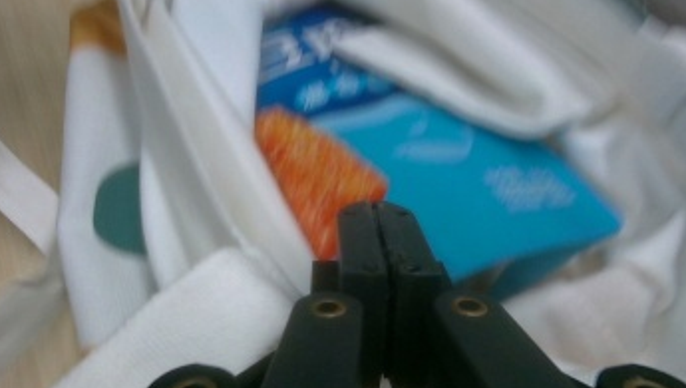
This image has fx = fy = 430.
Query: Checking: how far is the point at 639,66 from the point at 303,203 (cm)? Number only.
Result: 13.2
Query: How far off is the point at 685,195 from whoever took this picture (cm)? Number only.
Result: 15.1
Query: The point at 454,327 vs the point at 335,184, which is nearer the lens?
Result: point at 454,327
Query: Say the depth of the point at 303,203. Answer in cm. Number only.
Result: 14.5
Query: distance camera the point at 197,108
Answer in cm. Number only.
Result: 16.1
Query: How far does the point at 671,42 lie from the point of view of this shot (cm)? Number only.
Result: 15.2
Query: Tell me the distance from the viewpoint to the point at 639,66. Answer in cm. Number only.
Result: 16.1
